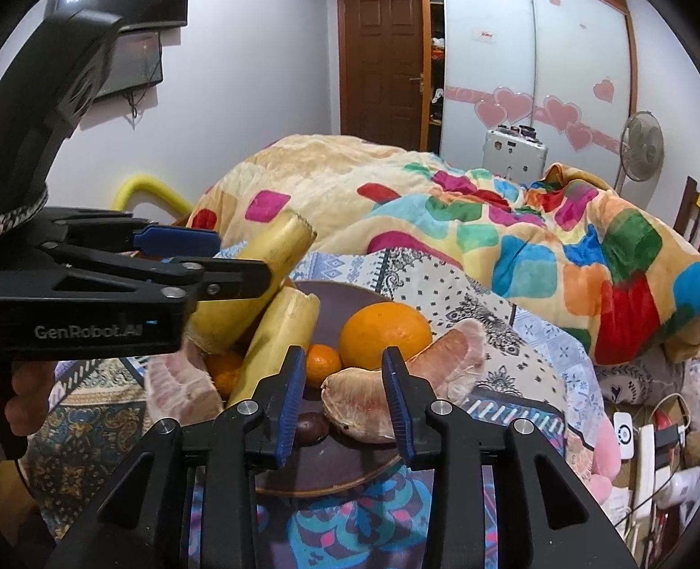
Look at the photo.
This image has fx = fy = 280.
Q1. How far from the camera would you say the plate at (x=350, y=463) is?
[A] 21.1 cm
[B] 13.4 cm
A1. B

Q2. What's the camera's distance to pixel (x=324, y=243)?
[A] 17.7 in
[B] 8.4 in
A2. A

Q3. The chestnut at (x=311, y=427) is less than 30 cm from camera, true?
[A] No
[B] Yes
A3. B

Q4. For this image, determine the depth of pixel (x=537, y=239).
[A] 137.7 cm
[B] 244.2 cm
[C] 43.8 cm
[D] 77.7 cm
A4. C

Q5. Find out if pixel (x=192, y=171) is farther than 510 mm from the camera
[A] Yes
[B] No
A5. A

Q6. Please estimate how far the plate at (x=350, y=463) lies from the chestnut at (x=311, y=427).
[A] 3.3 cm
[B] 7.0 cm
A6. A

